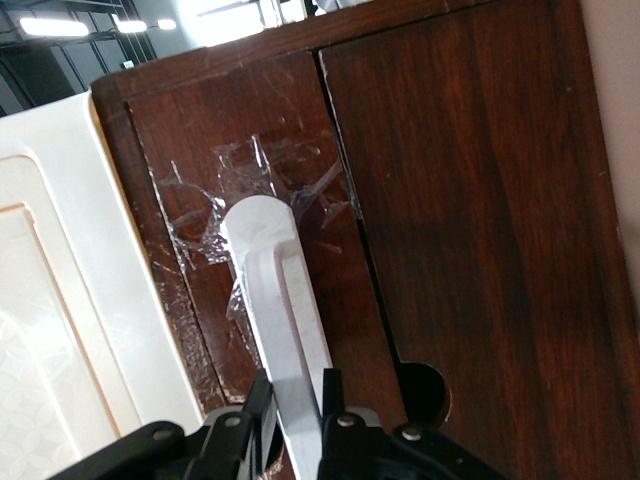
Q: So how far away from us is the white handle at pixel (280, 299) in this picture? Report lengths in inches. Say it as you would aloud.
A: Six inches
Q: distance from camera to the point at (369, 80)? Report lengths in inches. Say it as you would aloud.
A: Seven inches
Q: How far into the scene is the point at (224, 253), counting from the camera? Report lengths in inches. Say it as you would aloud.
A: Seven inches
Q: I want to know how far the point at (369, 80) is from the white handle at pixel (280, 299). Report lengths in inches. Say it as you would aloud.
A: Four inches
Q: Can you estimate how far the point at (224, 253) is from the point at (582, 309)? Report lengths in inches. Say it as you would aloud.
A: Seven inches
